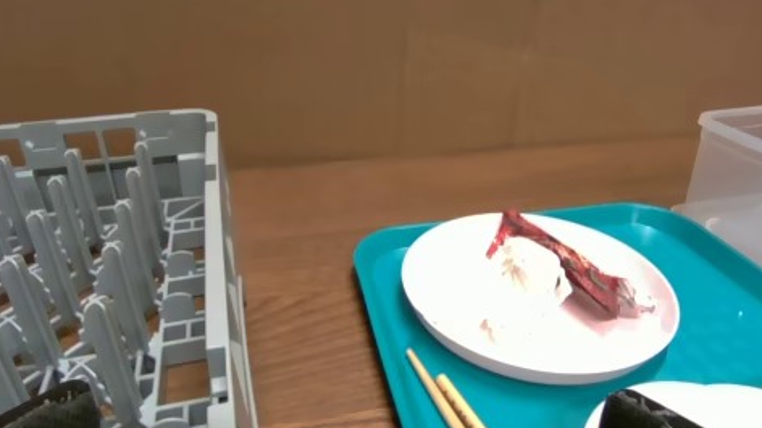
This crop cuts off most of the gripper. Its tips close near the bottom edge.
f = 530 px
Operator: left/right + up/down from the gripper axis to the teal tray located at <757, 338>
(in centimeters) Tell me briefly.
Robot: You'd move 27.5 centimetres right and 15.1 centimetres down.
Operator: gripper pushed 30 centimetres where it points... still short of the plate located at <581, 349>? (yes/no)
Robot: No
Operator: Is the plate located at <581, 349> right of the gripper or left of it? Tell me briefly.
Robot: Right, that's it.
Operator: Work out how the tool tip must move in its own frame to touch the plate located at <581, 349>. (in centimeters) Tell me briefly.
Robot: Go 14.8 centimetres right, 14.8 centimetres down and 19.6 centimetres forward.
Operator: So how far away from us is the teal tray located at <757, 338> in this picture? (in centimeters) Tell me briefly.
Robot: Roughly 35.1 centimetres from the viewpoint.
